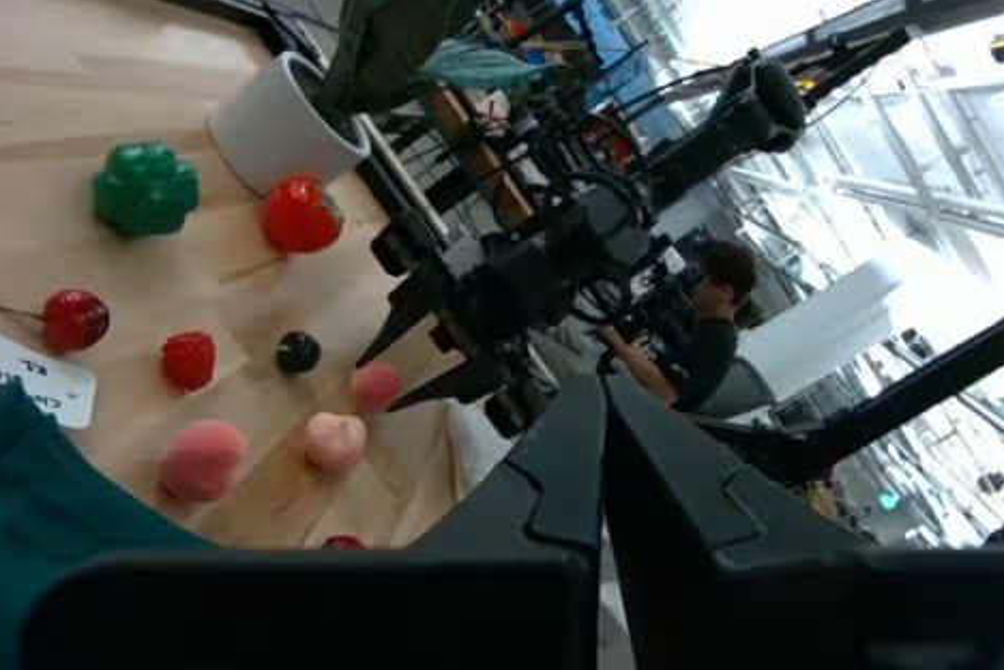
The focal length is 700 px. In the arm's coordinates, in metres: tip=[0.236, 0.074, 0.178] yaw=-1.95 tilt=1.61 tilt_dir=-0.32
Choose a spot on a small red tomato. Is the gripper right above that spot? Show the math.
Small red tomato: at (189, 348)
Where the gripper would land: below the picture
Error right in the picture ≈ -0.047 m
Error up in the picture ≈ 0.202 m
Picture right, in the arm's axes = (cos(yaw), sin(yaw)) = (cos(-1.95), sin(-1.95)) = (-0.370, -0.929)
Picture up, in the arm's axes = (-sin(yaw), cos(yaw)) = (0.929, -0.370)
Move = error right * picture right + error up * picture up = -0.047 * (-0.370, -0.929) + 0.202 * (0.929, -0.370) = (0.205, -0.031) m
New position = tip + move = (0.236, 0.074) + (0.205, -0.031) = (0.441, 0.043) m
Length of the move = sqrt(0.205^2 + (-0.031)^2) = 0.207 m
Lined up (within 0.02 m)? 0.207 >= 0.02, so no
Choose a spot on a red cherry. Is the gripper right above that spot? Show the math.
Red cherry: at (76, 316)
Where the gripper would land: below the picture
Error right in the picture ≈ -0.083 m
Error up in the picture ≈ 0.161 m
Picture right, in the arm's axes = (cos(yaw), sin(yaw)) = (cos(-1.95), sin(-1.95)) = (-0.370, -0.929)
Picture up, in the arm's axes = (-sin(yaw), cos(yaw)) = (0.929, -0.370)
Move = error right * picture right + error up * picture up = -0.083 * (-0.370, -0.929) + 0.161 * (0.929, -0.370) = (0.180, 0.018) m
New position = tip + move = (0.236, 0.074) + (0.180, 0.018) = (0.416, 0.092) m
Length of the move = sqrt(0.180^2 + 0.018^2) = 0.181 m
Lined up (within 0.02 m)? 0.181 >= 0.02, so no
